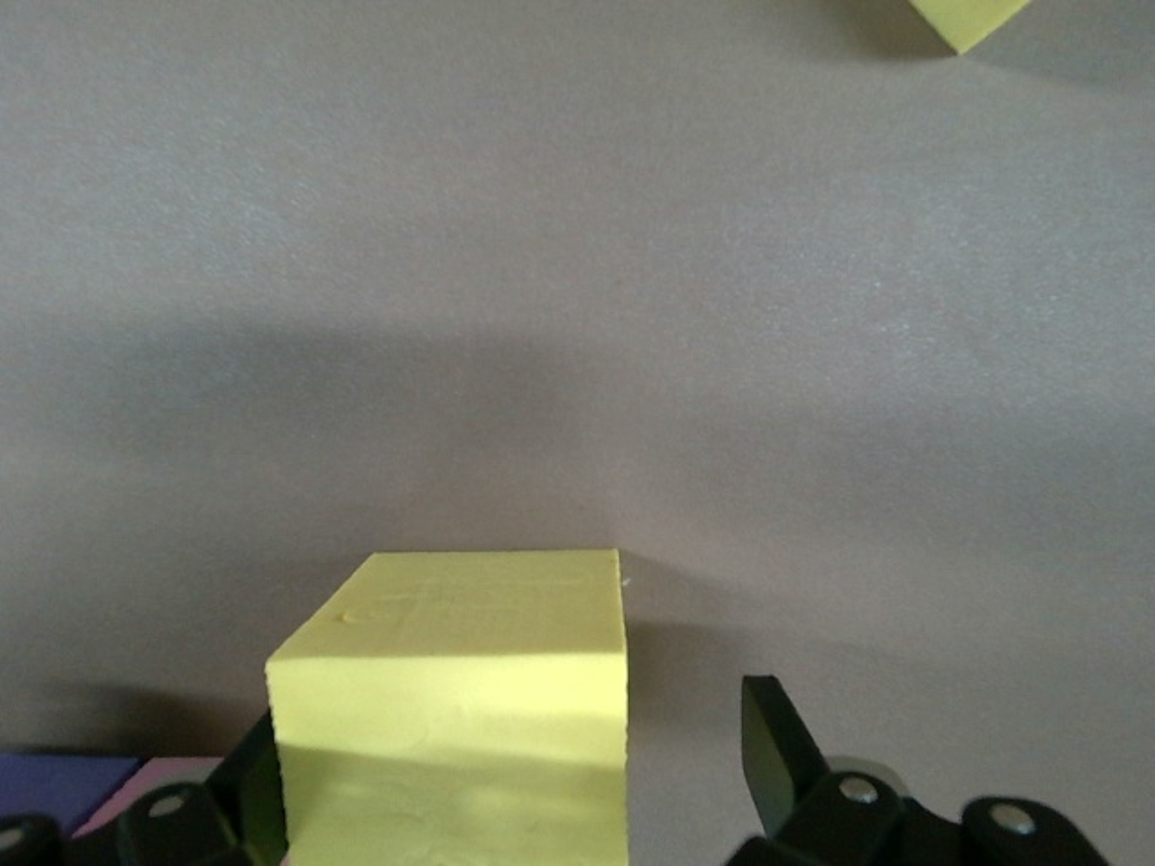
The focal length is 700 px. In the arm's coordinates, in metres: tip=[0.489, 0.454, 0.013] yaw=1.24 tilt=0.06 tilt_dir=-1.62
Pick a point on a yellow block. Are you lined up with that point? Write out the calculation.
Yellow block: at (462, 702)
Where the gripper would land: (535, 689)
Offset right in the image ≈ -0.006 m
Offset up in the image ≈ 0.023 m
Image right, in the arm's axes = (cos(yaw), sin(yaw)) = (cos(1.24), sin(1.24)) = (0.325, 0.946)
Image up, in the arm's axes = (-sin(yaw), cos(yaw)) = (-0.946, 0.325)
Move = offset right × image right + offset up × image up = -0.006 × (0.325, 0.946) + 0.023 × (-0.946, 0.325) = (-0.024, 0.002) m
Goal = tip + move = (0.489, 0.454) + (-0.024, 0.002) = (0.465, 0.456) m
Distance to move = √((-0.024)² + 0.002²) = 0.024 m
Lined up (within 0.02 m)? 0.024 ≥ 0.02, so no
